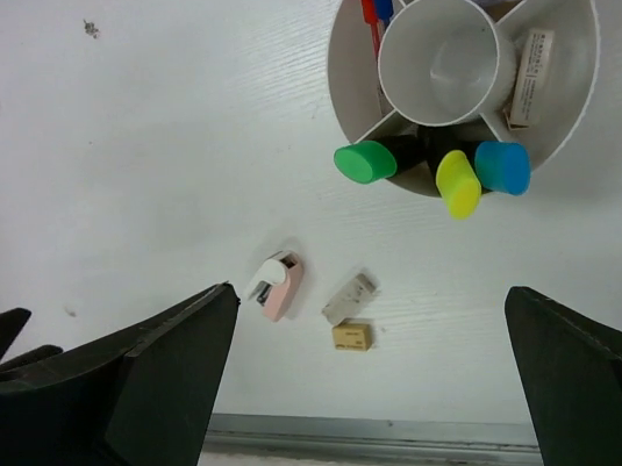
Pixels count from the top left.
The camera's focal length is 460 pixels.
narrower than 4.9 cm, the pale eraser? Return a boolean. True
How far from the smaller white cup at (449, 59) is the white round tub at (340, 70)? 7.8 cm.
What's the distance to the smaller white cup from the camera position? 30.3 cm.
